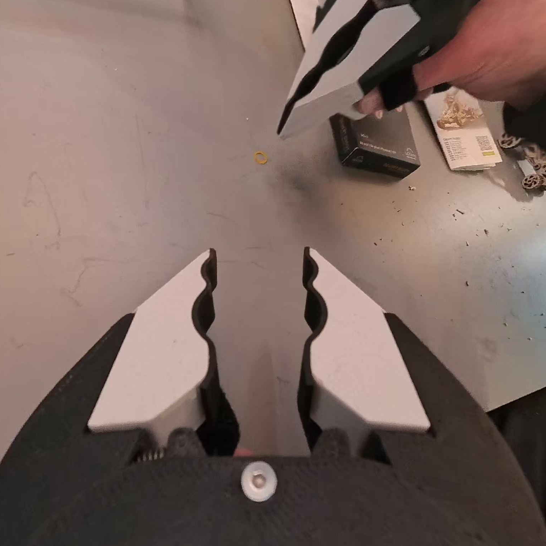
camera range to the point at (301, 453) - 7.3 inches
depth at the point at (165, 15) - 10.6 inches
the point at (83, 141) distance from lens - 7.7 inches
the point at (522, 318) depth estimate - 13.8 inches
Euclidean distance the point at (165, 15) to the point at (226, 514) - 14.5 inches
